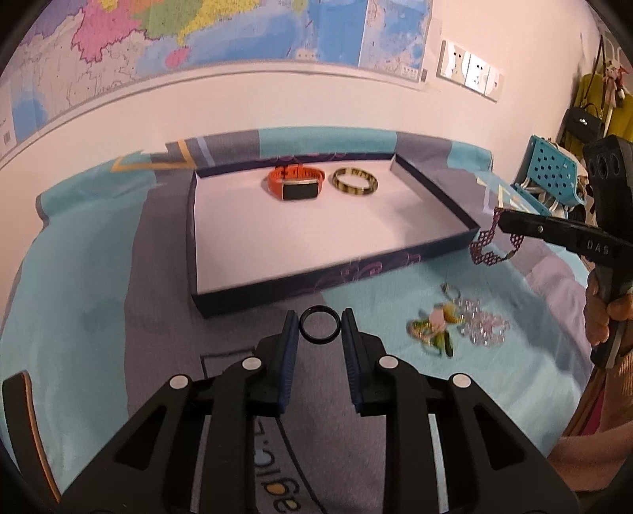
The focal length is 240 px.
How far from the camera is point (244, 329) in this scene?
16.4 centimetres

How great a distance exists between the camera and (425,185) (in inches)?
12.17

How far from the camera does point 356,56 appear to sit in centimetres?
29.0

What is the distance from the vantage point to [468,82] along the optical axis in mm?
357

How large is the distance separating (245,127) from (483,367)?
42.1cm

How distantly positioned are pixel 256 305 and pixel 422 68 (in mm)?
483

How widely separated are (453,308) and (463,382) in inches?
5.68

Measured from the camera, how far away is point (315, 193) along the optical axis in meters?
0.273

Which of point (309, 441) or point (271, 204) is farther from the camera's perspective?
point (271, 204)

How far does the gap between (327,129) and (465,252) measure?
282 millimetres

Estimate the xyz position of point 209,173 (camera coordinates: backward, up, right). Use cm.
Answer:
(-26.6, 10.0, -13.3)

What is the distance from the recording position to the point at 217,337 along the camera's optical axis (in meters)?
0.156

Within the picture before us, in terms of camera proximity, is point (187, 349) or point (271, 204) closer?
point (187, 349)

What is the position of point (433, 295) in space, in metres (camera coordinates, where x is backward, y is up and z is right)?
(-0.203, -0.037, 0.106)

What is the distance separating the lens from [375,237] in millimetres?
247

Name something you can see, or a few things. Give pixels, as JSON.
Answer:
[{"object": "black ring", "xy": [319, 323]}]

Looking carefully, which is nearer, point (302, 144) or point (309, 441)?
point (309, 441)

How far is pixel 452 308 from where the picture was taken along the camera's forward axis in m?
0.188
